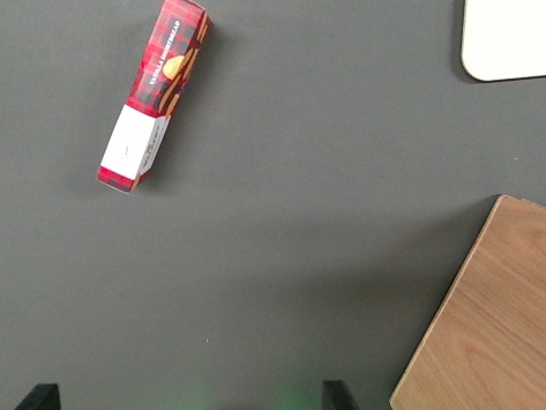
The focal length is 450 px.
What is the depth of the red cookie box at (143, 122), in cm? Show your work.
Physical span ≈ 20.8 cm
Endpoints: (118, 188), (191, 1)
Span in pixels = √((191 - 118)² + (188 - 1)²) = 201 px
Depth = focal length · physical span / span in pixels = 450 · 20.8 / 201 = 46.6 cm
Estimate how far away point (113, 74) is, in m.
0.56
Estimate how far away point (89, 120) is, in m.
0.58
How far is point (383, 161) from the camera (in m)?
0.58
